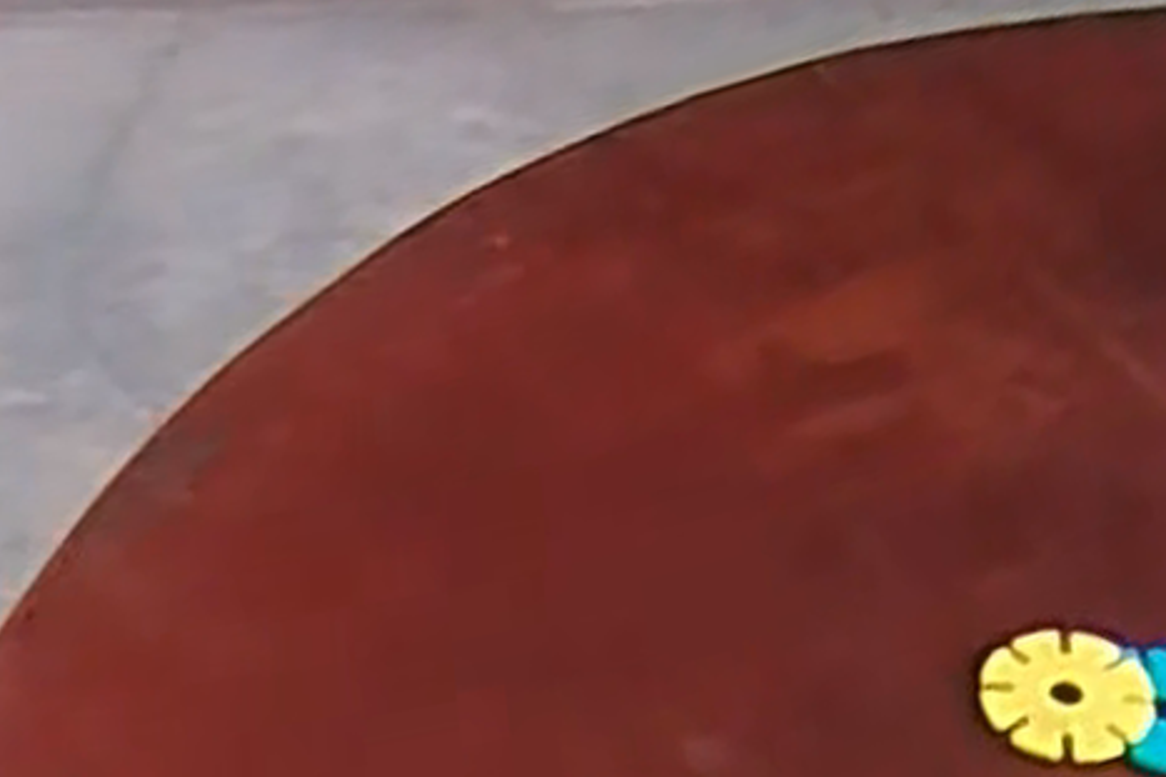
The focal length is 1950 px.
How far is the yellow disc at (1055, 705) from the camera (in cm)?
38.9
